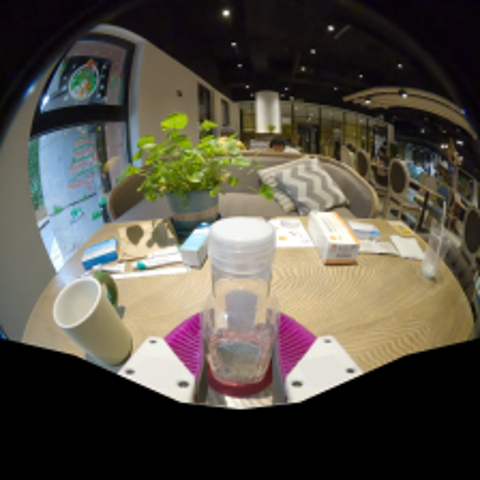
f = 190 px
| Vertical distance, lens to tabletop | 222 mm |
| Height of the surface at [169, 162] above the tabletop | 189 mm |
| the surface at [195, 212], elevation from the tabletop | 64 mm |
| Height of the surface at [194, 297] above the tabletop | 0 mm |
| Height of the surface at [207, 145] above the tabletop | 216 mm |
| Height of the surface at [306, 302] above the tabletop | 0 mm |
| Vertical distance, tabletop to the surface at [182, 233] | 16 mm |
